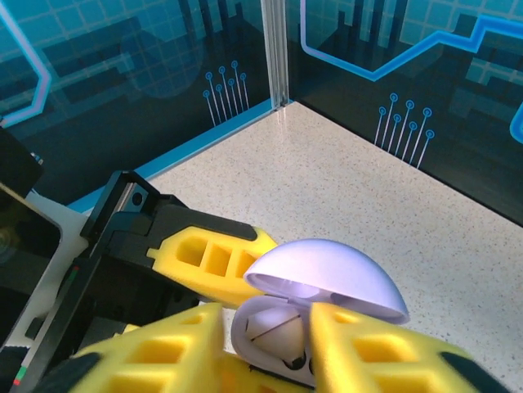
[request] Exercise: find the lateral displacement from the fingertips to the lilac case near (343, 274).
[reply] Right 0.020 m.
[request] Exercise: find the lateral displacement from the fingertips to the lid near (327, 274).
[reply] Right 0.016 m.
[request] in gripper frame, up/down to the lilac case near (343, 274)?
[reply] Up 0.017 m.
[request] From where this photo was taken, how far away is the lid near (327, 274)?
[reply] Approx. 0.085 m.
